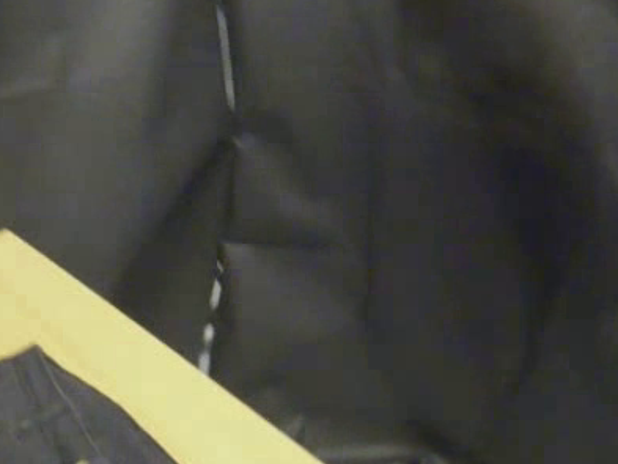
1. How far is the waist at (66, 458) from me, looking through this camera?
Approximately 266 mm
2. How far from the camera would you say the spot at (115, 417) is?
Approximately 309 mm
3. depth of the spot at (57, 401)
Approximately 308 mm
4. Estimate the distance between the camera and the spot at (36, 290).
Approximately 454 mm
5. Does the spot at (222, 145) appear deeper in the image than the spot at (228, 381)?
No
